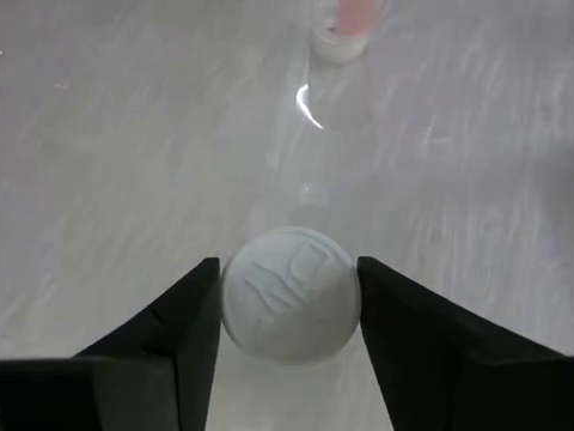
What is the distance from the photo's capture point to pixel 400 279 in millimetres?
91

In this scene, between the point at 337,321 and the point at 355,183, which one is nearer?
the point at 337,321

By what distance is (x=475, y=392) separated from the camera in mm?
59

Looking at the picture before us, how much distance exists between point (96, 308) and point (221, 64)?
0.468ft

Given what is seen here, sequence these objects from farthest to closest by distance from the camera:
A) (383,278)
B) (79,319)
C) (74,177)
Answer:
(74,177)
(79,319)
(383,278)

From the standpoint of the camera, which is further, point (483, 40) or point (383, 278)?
point (483, 40)

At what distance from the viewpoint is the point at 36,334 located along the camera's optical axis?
172mm

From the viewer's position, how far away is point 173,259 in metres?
0.182

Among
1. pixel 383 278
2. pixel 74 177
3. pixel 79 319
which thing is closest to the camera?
pixel 383 278

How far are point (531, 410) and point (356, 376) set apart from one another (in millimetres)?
124

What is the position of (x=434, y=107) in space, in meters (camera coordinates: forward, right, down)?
(0.202, 0.075, -0.055)

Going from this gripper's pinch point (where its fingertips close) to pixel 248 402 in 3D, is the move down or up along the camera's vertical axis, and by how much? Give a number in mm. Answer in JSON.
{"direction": "down", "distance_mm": 61}

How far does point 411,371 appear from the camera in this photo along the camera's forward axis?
77 mm

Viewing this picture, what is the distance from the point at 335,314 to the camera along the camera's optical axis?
95mm

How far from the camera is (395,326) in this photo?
83 millimetres

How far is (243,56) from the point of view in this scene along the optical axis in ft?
0.705

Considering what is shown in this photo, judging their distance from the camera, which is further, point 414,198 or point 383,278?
point 414,198

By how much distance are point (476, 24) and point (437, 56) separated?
31mm

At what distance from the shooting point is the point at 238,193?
19.1cm

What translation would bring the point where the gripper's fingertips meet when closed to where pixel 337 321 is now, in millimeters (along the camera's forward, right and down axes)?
(-15, 9, 7)

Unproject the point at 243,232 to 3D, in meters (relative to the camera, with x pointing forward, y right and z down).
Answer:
(0.185, -0.021, 0.008)

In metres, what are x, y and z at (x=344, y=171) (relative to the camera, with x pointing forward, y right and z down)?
(0.193, 0.028, -0.021)

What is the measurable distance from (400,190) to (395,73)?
0.217 feet

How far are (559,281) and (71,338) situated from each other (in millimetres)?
218

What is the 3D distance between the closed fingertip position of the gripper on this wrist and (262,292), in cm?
1.7

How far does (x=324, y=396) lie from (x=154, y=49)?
20.1 cm

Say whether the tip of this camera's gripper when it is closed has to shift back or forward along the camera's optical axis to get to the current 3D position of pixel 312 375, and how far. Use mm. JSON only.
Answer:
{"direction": "forward", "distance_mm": 56}
